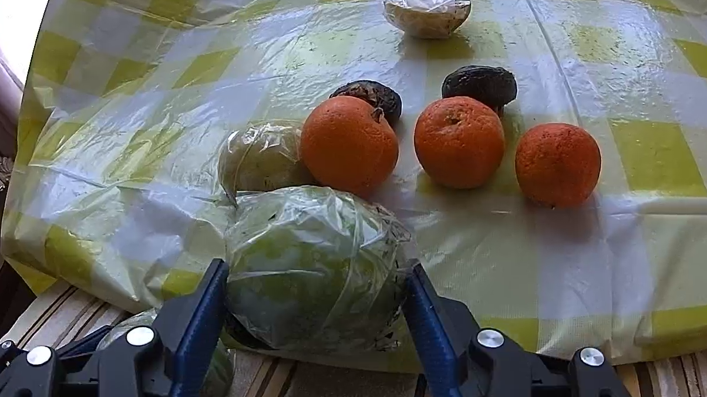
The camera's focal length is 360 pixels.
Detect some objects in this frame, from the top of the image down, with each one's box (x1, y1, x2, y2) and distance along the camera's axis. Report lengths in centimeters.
1. dark avocado: [442, 65, 517, 114]; 15.6 cm
2. dark avocado: [329, 80, 402, 127]; 18.7 cm
3. orange fruit: [414, 96, 505, 189]; 13.8 cm
4. orange fruit: [300, 96, 399, 197]; 14.7 cm
5. plastic-wrapped potato: [218, 121, 315, 201]; 17.1 cm
6. orange fruit: [515, 123, 601, 207]; 11.5 cm

